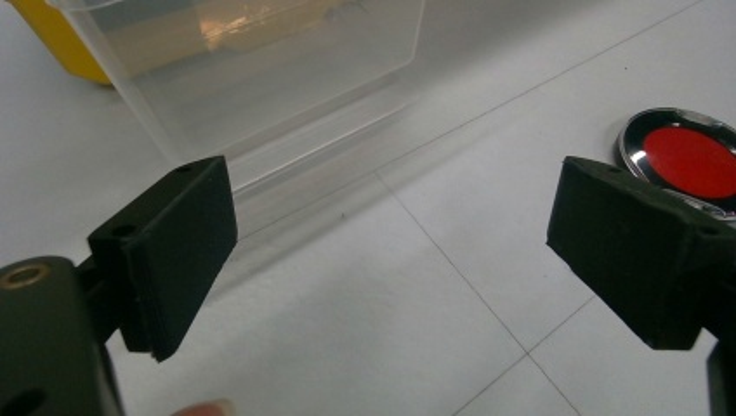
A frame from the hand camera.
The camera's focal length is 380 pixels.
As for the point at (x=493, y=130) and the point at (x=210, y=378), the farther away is the point at (x=493, y=130).
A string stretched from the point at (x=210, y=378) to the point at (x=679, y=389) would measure 15.5 centimeters.
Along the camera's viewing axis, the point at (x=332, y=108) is 18.8 centimeters out.
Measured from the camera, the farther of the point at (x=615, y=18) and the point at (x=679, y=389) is the point at (x=615, y=18).
